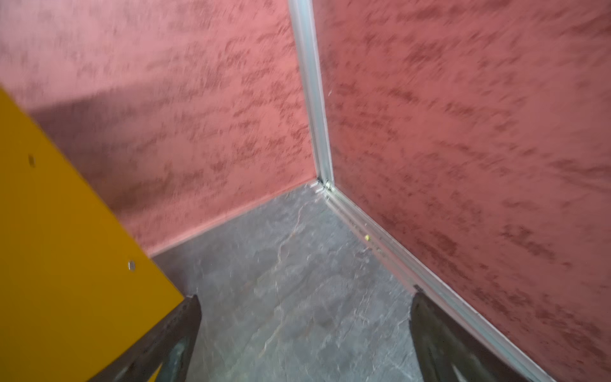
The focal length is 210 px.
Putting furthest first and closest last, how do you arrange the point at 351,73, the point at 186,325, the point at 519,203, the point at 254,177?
the point at 254,177 → the point at 351,73 → the point at 519,203 → the point at 186,325

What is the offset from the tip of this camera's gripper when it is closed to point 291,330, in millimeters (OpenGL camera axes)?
(-13, -137, -201)

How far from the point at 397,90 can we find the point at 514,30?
0.420 ft

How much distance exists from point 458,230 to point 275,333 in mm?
279

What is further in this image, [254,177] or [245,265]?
[254,177]

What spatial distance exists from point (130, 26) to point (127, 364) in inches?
17.26

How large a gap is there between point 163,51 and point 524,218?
20.78 inches

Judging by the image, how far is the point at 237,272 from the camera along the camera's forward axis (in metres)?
0.39

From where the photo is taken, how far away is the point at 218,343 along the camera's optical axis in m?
0.30

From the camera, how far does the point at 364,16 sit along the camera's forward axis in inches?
11.55

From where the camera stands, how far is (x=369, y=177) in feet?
1.40

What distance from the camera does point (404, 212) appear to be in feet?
1.22

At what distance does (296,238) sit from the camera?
0.42m

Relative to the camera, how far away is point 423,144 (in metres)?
0.28

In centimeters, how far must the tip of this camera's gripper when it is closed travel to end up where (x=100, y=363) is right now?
20.5

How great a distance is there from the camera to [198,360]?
0.29 meters

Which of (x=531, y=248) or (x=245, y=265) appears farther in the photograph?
(x=245, y=265)

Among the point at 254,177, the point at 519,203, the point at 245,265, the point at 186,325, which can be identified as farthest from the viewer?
the point at 254,177

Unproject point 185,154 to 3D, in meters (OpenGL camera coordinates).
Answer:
(-0.238, 0.060, -0.439)

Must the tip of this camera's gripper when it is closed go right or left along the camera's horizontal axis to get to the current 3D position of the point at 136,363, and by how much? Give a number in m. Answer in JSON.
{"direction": "left", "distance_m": 0.048}

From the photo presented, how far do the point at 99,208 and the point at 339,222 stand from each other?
35.6cm

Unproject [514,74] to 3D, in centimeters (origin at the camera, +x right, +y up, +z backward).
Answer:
(17.4, 8.5, -17.5)

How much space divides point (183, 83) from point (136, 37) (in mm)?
82

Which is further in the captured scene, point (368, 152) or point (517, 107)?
point (368, 152)

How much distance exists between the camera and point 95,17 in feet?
1.01

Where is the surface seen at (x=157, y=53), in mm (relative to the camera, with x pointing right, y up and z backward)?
(-239, 205, -355)

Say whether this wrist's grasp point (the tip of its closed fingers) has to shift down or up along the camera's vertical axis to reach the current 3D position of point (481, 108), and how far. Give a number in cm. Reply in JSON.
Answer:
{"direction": "up", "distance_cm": 11.9}
